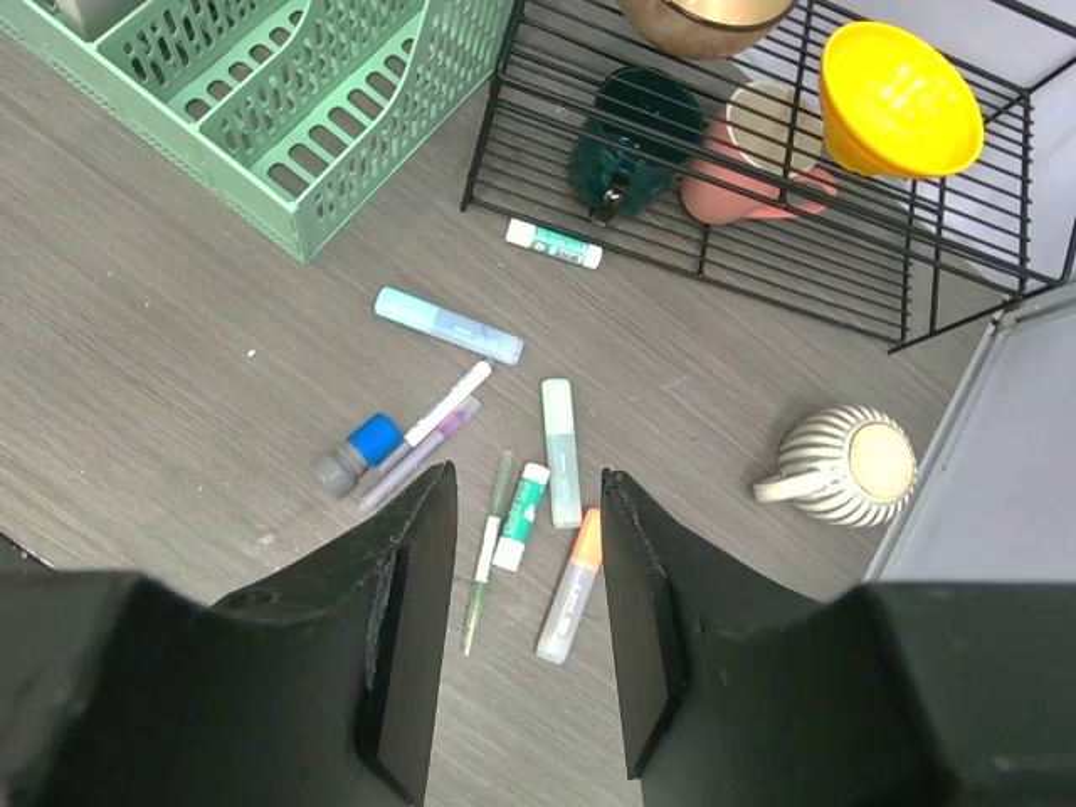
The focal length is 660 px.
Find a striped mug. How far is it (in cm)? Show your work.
Position in the image: (846, 463)
Edges: (824, 518), (857, 407)
Span in pixels = √((857 − 824)² + (518 − 407)²) = 116 px
Real span ≈ 9.2 cm
Depth = focal length × real span ÷ span in pixels = 660 × 9.2 ÷ 116 = 52.3 cm
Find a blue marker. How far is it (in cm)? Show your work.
Position in the image: (394, 306)
Edges: (377, 298), (519, 354)
Span in pixels = √((519 − 377)² + (354 − 298)²) = 153 px
Real span ≈ 11.7 cm
Depth = focal length × real span ÷ span in pixels = 660 × 11.7 ÷ 153 = 50.5 cm
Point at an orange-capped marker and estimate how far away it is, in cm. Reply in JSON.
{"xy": [562, 622], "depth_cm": 48.8}
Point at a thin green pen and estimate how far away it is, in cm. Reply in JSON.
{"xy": [495, 513], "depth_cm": 50.2}
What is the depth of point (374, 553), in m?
0.091
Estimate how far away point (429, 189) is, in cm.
54.6
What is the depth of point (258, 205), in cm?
46.0
